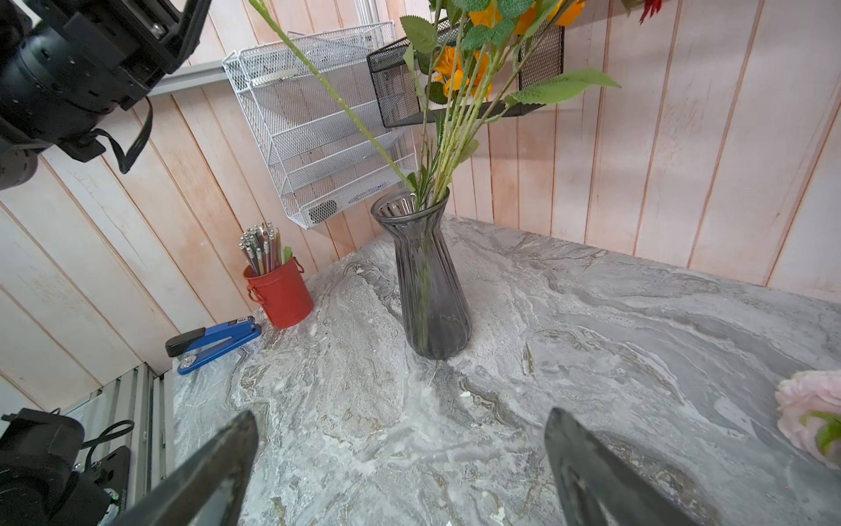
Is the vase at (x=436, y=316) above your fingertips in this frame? yes
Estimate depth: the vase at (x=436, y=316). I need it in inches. about 15.3 inches
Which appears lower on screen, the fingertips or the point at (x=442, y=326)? the fingertips
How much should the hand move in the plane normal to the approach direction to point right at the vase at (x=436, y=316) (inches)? right 1.6 inches, then down 5.9 inches
